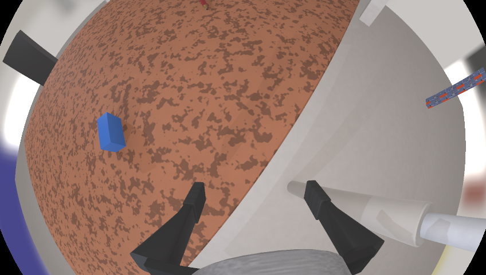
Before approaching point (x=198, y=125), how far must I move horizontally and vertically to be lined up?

left 6.3 cm / up 5.4 cm

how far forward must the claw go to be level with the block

2.0 cm

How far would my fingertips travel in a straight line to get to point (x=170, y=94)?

15.4 cm

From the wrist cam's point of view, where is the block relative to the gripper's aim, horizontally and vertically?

left 17.2 cm / up 5.2 cm

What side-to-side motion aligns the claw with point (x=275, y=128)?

right 2.4 cm

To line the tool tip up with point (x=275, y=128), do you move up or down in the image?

up

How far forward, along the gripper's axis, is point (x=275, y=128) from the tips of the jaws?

4.8 cm

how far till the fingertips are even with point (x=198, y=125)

5.0 cm

